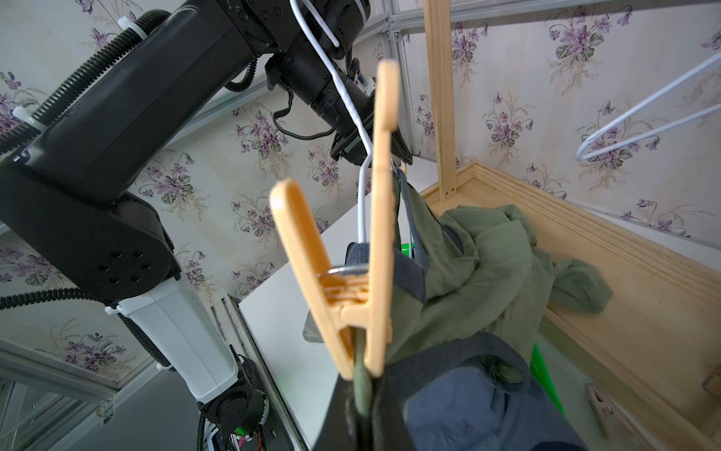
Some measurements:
Question: In this picture, how far from the camera is the spot at pixel (x=475, y=162) (cm)? Roughly is fine. Leave out the unit.
Answer: 70

Question: depth from camera for the dull grey clothespin at pixel (x=597, y=406)
Use cm. Roughly is fine. Leave out the unit.
Answer: 34

Question: How far is the spot at pixel (x=325, y=211) from where the picture was taken (cm)? Roughly is fine. Leave out the unit.
Answer: 80

Question: What's the distance to the spot at pixel (x=477, y=142) from the camera position (cm)? Roughly is fine. Leave out the unit.
Answer: 73

Question: What is the distance between the spot at pixel (x=477, y=142) and the dull grey clothespin at pixel (x=597, y=406), measured point to point (cm)? Roughly is fine. Leave out the unit.
Answer: 59

Question: From the camera's point of view, which is nearer: the spot at pixel (x=139, y=298) or the spot at pixel (x=330, y=114)?
Answer: spot at pixel (x=139, y=298)

